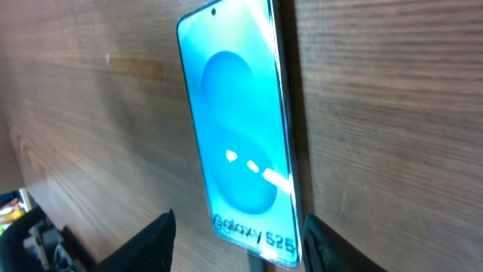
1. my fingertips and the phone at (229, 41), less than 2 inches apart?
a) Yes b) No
b)
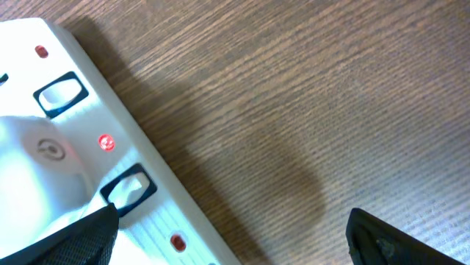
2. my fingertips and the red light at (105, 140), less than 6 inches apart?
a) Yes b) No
a)
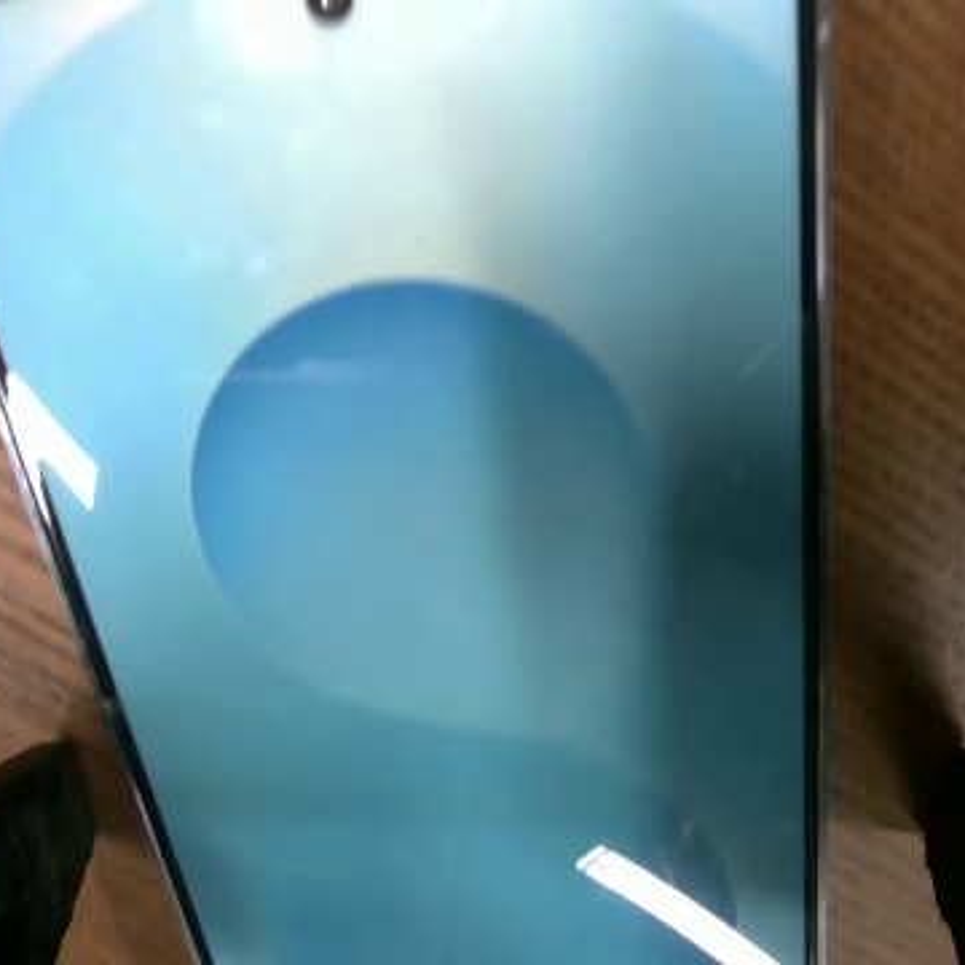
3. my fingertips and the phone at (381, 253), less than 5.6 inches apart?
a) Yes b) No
a)
